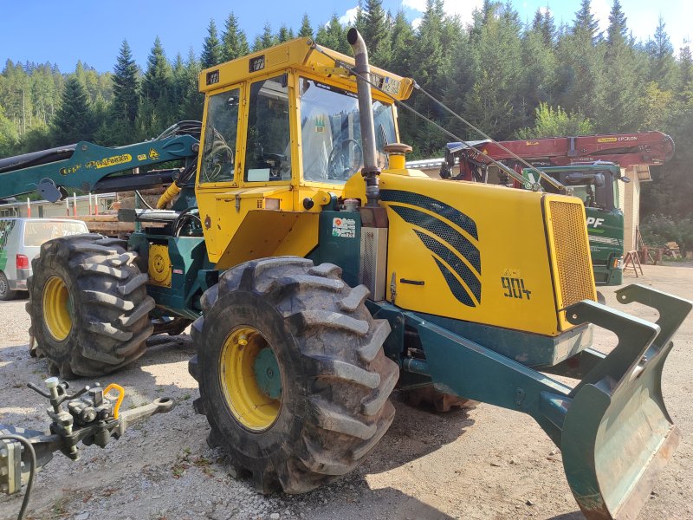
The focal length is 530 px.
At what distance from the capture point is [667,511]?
3.15 metres

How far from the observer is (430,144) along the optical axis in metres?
35.1

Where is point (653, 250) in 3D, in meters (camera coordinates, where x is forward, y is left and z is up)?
(24.11, -13.98, 0.41)

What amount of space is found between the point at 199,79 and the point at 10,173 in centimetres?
289

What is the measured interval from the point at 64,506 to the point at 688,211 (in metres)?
34.2

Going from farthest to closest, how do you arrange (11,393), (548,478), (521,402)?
(11,393), (548,478), (521,402)

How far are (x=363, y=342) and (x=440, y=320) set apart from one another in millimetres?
672

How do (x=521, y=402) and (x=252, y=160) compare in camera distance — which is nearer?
(x=521, y=402)

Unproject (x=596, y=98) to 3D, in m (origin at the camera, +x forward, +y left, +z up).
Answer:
(34.84, -16.44, 10.63)

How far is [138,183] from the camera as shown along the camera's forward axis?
6.15 metres

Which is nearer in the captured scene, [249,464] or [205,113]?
[249,464]

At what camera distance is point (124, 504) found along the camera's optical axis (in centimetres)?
312

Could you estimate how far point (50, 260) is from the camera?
17.8ft

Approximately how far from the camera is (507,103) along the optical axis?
3759 centimetres

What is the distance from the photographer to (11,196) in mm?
6293

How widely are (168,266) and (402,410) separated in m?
2.82

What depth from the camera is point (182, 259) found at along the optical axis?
530 cm

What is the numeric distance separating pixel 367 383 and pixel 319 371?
277 millimetres

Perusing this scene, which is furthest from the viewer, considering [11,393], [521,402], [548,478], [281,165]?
[11,393]

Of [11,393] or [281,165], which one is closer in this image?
[281,165]

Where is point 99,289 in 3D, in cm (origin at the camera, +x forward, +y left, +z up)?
(502, 234, -27)

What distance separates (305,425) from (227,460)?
979mm

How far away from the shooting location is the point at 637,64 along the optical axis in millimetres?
40938
